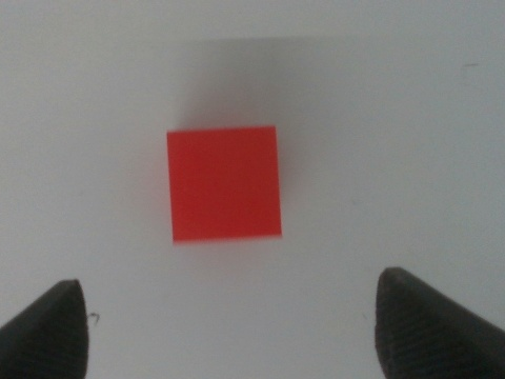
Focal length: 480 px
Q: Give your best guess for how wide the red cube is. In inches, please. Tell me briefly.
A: Somewhere near 1.9 inches.
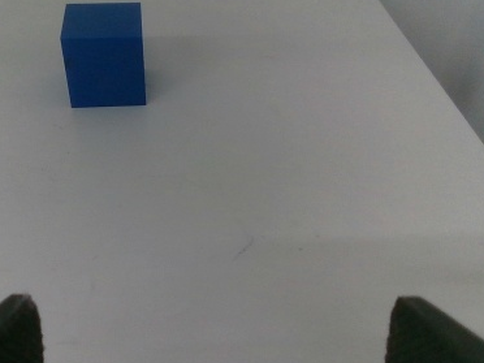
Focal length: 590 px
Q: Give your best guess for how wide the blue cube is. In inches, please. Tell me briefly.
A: Somewhere near 2.0 inches.
